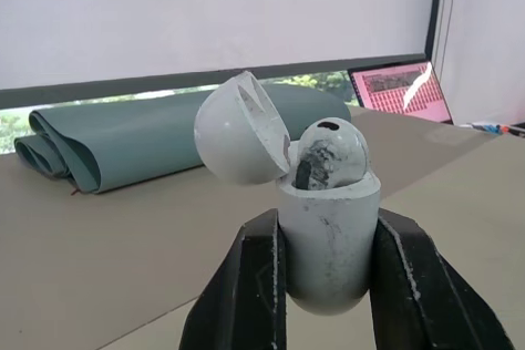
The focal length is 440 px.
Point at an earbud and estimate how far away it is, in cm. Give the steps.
Pixel: (331, 156)
Endpoints: (298, 153), (368, 153)
Size in the image = 368 - 298 = 70 px
Real size ≈ 1.3 cm
Distance = focal length × real size / size in the image = 440 × 1.3 / 70 = 8.2 cm
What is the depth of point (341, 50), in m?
1.089
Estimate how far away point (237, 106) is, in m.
0.078
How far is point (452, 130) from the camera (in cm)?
63.1
